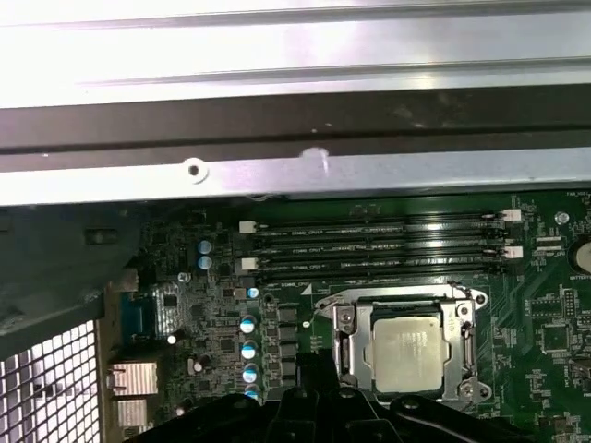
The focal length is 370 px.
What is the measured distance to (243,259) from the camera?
19.9cm

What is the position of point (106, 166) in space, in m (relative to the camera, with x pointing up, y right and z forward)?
(0.011, -0.036, 0.070)

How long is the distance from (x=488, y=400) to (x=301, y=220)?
0.512 ft

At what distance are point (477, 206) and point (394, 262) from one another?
6.0 centimetres

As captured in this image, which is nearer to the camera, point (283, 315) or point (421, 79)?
point (283, 315)

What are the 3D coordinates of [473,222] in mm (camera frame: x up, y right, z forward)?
(1, 106, 215)

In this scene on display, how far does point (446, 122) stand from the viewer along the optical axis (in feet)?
0.223

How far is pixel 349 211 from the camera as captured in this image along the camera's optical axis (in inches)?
8.53

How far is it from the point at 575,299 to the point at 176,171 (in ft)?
0.818

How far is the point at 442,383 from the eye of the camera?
0.211m

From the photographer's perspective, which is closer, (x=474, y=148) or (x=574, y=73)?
(x=474, y=148)

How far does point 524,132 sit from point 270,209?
159 mm

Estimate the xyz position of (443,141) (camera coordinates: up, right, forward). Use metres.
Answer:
(0.016, 0.028, 0.069)

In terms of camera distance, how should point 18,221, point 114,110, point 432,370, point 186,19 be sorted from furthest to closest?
point 186,19, point 432,370, point 18,221, point 114,110

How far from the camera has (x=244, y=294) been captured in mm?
214

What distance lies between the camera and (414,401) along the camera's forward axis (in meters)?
0.107

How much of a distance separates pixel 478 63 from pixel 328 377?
0.230 m

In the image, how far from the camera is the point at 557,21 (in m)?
0.246

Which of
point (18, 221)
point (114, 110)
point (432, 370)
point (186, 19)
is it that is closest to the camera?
point (114, 110)

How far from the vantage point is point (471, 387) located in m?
0.211

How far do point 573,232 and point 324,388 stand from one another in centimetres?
19.3

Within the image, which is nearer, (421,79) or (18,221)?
(18,221)

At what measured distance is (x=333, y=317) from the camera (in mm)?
213
